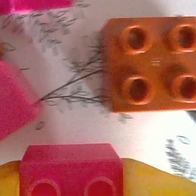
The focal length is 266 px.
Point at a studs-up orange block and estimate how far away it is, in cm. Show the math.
Position in the image: (153, 63)
Edge pixels: (151, 17), (155, 111)
Size in pixels = sqrt((155 - 151)^2 + (111 - 17)^2) = 94 px
Physical size ≈ 3.1 cm
Distance = focal length * physical size / size in pixels = 266 * 3.1 / 94 = 8.8 cm
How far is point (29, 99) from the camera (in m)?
0.077
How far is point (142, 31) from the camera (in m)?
0.084
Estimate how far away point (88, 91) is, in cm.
10.6
